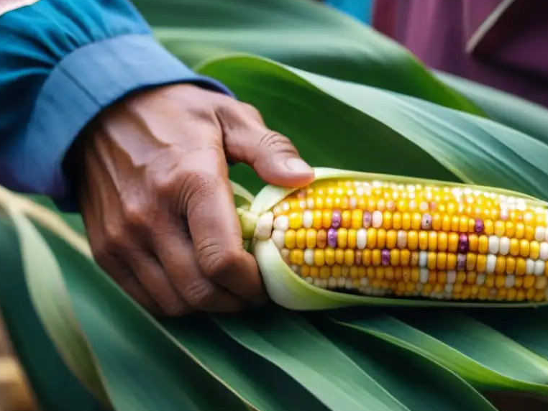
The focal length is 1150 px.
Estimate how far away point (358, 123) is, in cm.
56.9
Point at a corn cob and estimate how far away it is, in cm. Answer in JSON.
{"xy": [436, 242], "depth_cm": 50.4}
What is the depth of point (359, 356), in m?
0.533
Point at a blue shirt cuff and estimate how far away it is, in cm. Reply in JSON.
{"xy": [86, 100], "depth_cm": 53.4}
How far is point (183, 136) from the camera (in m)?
0.528
